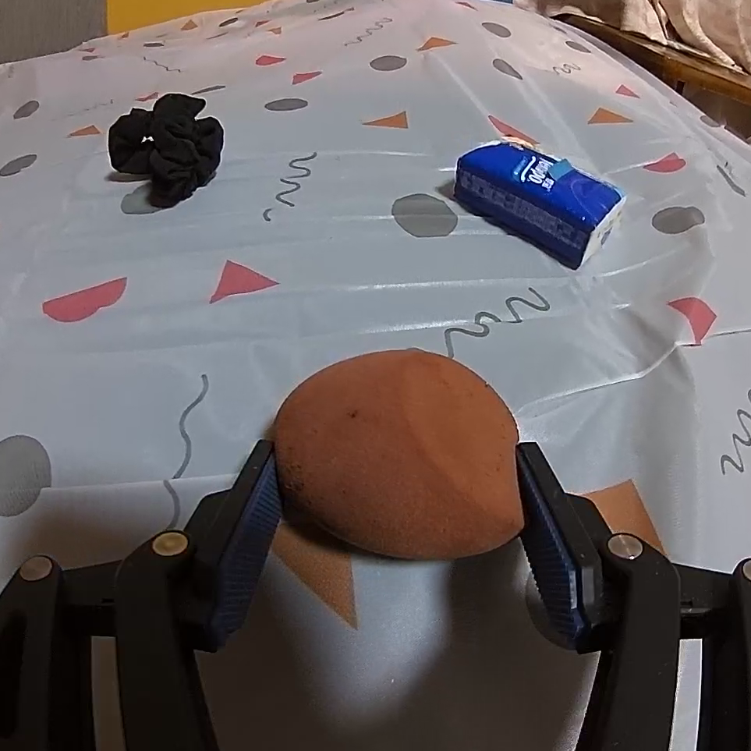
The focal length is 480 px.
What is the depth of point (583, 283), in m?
0.197
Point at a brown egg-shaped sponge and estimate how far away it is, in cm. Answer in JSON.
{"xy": [397, 447], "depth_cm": 9.5}
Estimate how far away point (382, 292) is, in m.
0.182
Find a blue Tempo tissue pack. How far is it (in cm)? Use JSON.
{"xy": [540, 196], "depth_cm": 20.1}
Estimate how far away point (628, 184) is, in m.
0.262
